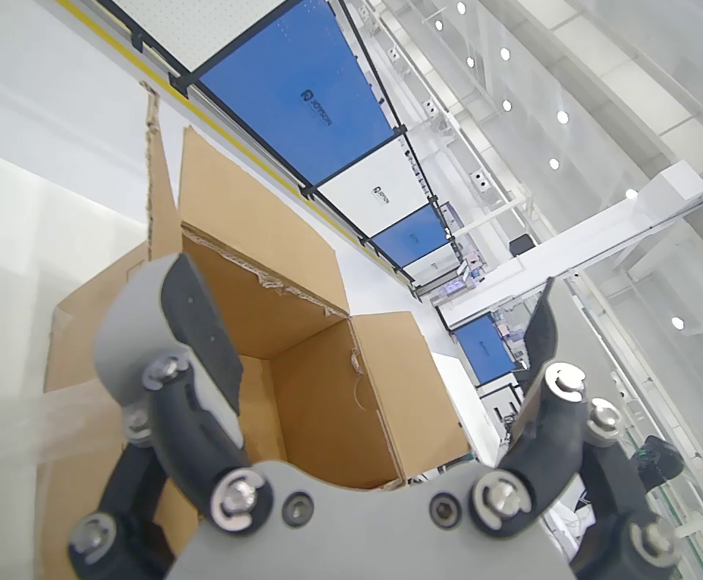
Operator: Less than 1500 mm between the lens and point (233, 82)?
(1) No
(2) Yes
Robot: 1
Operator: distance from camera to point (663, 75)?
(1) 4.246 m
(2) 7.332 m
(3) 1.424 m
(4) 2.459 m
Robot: 1
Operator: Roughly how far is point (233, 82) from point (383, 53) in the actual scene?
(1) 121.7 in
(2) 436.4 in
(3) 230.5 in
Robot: 3
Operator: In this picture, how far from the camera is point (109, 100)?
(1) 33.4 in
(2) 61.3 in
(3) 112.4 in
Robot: 2
